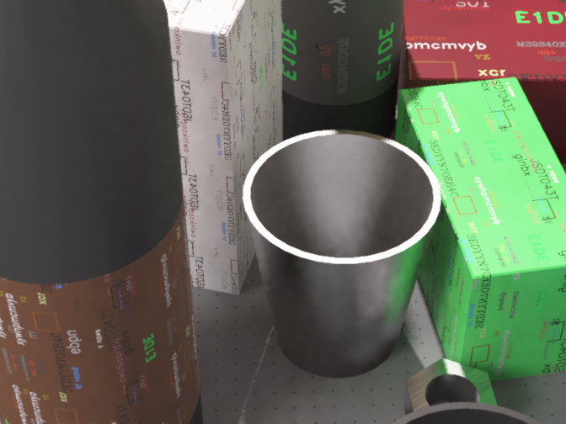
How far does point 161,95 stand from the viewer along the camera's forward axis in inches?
15.45

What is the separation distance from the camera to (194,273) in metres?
0.614

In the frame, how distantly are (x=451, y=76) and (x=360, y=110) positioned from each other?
2.23 inches

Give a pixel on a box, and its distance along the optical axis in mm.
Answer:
[502,232], 540 mm

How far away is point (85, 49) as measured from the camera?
1.181 ft

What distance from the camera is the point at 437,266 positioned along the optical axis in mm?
582

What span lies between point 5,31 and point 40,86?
0.019 metres

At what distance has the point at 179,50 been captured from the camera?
51.7cm

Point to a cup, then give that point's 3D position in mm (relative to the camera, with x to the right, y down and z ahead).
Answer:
(339, 219), at (28, 4, 594)

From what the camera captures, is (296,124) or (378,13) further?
(296,124)

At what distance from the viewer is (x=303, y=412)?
1.846ft

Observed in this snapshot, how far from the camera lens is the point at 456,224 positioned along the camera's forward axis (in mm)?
544

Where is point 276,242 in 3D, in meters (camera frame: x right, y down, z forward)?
(-0.003, 0.013, 0.512)

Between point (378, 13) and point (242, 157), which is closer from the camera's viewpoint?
point (242, 157)

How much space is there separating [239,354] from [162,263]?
165mm

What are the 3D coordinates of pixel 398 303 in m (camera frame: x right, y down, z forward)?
(0.053, 0.042, 0.545)

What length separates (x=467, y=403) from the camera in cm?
44.5

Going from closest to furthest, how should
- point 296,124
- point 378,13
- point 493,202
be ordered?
point 493,202 < point 378,13 < point 296,124

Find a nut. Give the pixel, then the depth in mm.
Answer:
(447, 386), 559 mm

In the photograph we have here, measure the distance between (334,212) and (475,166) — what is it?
0.240ft
